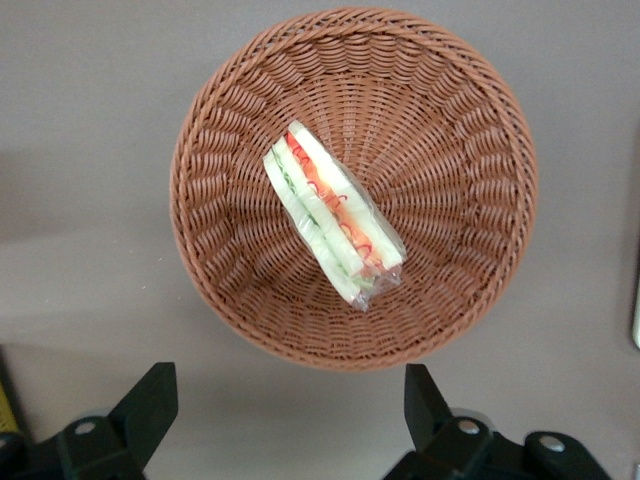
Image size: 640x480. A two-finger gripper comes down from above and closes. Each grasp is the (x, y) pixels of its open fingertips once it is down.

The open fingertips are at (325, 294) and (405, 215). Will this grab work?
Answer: Yes

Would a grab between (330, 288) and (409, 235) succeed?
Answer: Yes

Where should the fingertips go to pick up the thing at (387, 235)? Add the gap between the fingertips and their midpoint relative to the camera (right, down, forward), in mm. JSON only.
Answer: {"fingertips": [[308, 279], [385, 191]], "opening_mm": 83, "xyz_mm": [16, -6, 271]}

